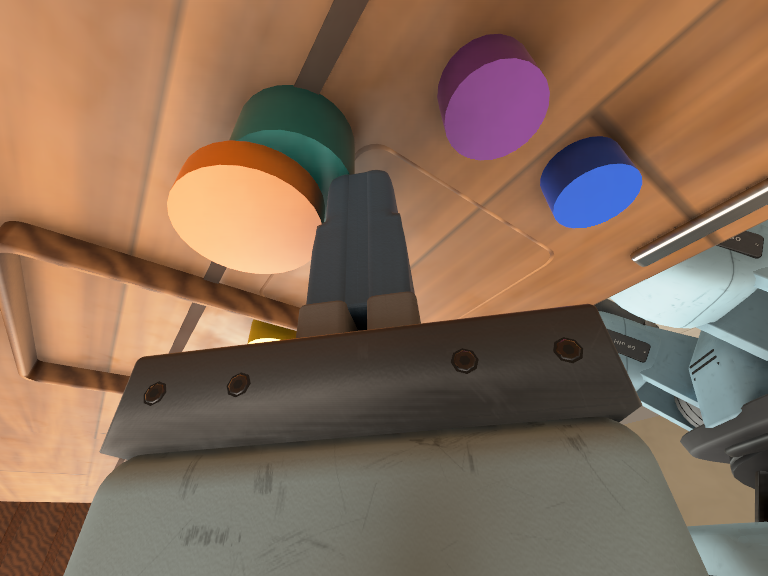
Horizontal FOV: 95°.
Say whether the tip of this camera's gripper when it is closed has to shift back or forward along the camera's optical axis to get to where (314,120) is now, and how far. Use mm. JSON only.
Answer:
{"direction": "back", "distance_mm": 19}

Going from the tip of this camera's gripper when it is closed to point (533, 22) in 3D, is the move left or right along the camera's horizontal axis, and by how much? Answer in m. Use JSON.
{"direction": "right", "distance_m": 0.050}

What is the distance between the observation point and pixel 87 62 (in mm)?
110

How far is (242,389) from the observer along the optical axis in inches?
2.63

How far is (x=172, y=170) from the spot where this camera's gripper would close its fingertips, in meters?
0.084

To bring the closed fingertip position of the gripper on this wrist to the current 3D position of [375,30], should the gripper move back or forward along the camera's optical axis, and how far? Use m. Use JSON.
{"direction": "back", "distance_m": 0.022}

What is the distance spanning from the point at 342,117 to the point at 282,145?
0.030m

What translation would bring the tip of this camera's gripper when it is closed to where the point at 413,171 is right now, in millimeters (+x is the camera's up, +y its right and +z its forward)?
(22, 17, 18)

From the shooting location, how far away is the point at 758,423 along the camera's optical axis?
0.470 metres

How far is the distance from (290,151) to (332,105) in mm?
28

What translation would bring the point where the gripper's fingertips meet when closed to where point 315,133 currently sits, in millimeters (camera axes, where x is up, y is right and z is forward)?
(20, -16, -23)

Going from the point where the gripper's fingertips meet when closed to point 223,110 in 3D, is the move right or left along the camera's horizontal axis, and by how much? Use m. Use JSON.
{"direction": "left", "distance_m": 0.051}

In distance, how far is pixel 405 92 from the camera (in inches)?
4.76

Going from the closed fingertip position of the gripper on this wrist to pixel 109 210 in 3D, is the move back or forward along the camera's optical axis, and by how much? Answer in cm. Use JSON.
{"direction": "forward", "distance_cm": 2.9}

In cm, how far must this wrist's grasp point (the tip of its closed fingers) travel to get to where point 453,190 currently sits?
4.8

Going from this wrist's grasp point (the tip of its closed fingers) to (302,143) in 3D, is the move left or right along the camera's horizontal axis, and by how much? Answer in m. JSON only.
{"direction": "left", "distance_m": 0.019}

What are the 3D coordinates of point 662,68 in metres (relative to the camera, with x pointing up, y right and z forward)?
(0.074, 0.094, 0.118)

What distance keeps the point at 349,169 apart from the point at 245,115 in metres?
0.037

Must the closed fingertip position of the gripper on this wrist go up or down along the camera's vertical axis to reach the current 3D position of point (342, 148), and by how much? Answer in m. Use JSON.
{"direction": "up", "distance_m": 0.019}

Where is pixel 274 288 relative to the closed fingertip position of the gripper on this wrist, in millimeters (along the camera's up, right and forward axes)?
(-27, -60, 80)
